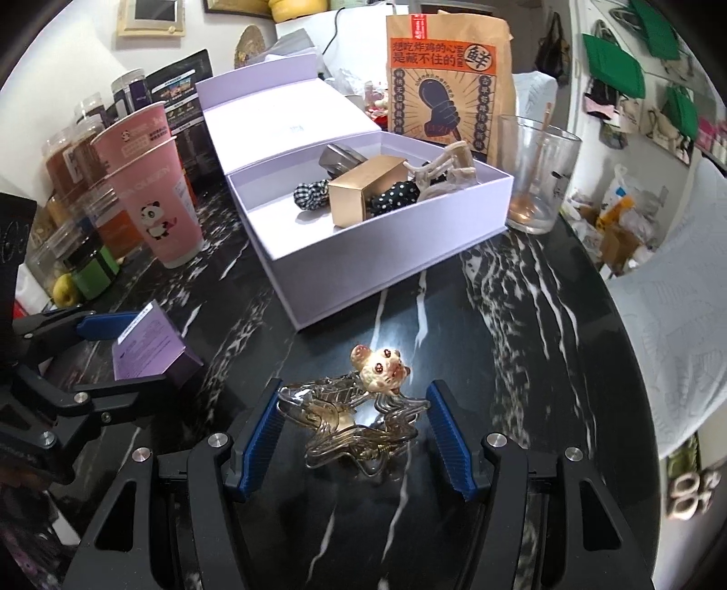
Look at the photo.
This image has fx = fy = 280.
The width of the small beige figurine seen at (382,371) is 21 millimetres.
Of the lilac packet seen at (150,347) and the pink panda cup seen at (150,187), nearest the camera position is the lilac packet.
